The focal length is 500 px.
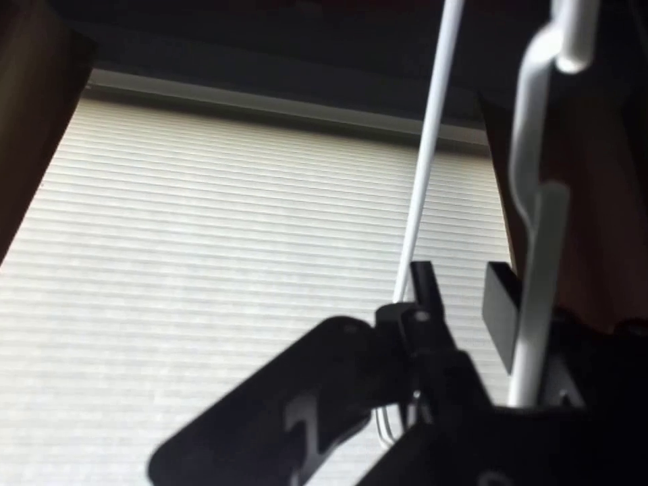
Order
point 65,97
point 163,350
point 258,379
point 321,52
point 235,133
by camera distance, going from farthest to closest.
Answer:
point 321,52 > point 235,133 > point 65,97 > point 163,350 > point 258,379

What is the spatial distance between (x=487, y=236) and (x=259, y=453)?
3.382ft

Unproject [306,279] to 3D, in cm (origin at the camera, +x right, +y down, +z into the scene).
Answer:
(-3.2, 6.7, 92.4)

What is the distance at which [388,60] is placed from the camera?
1288 millimetres

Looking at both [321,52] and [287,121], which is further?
[321,52]

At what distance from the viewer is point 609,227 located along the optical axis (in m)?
1.035

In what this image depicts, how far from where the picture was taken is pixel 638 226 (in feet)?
3.441

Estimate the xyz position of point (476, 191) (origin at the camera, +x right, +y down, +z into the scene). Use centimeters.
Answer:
(34.9, -11.9, 110.8)

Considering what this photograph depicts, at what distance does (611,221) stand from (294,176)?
70.0 centimetres

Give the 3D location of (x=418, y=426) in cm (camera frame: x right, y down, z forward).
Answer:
(1.7, 3.4, 8.9)

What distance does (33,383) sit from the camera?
768 millimetres

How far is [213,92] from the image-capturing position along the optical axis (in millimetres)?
1088

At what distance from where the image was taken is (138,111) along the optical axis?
1.052 m

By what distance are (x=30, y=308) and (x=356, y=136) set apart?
2.327 feet

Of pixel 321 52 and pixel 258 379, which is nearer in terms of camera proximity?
pixel 258 379

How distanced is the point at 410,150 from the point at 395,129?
6.8 centimetres

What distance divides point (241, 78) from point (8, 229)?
0.584m

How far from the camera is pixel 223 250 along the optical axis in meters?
0.923

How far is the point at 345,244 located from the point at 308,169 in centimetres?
19.2

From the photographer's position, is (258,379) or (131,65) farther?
(131,65)

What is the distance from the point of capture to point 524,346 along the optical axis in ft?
0.402

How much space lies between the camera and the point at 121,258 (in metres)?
0.882

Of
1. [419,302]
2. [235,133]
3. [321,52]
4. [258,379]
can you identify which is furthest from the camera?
[321,52]
